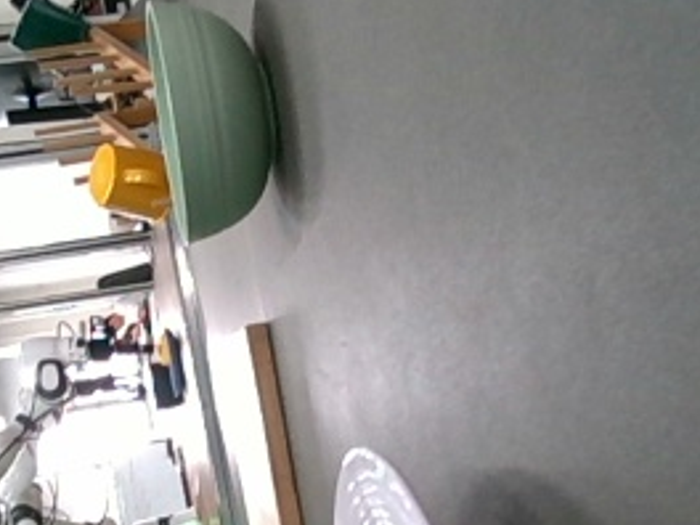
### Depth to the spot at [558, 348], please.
The camera is 9.1 in from the spot at [558, 348].

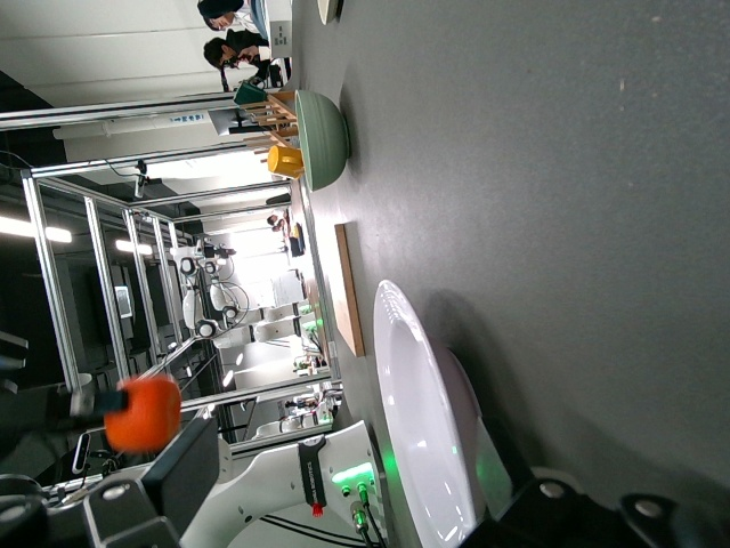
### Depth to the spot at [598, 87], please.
The camera is 5.3 in from the spot at [598, 87].

